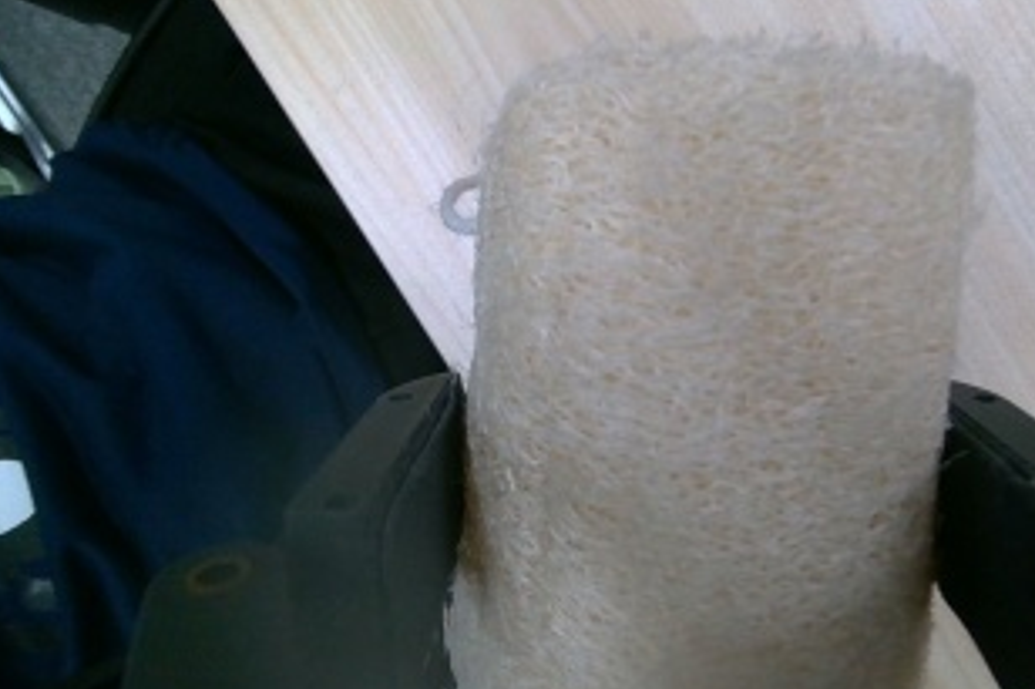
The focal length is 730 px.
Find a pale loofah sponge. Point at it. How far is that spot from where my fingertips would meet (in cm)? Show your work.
Where the fingertips would meet: pixel (674, 421), depth ~ 11.2 cm
Pale loofah sponge: pixel (724, 183), depth ~ 6.6 cm
Forward = object depth - fingertip depth = 6.6 - 11.2 = -4.6 cm
Right of the fingertips ~ 0.1 cm
Down from the fingertips ~ -2.4 cm
Distance = sqrt(forward**2 + right**2 + down**2) = sqrt((-4.6)**2 + 0.1**2 + (-2.4)**2) = 5.2 cm
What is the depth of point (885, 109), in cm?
6.6
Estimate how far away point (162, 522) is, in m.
0.28
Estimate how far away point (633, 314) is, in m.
0.07
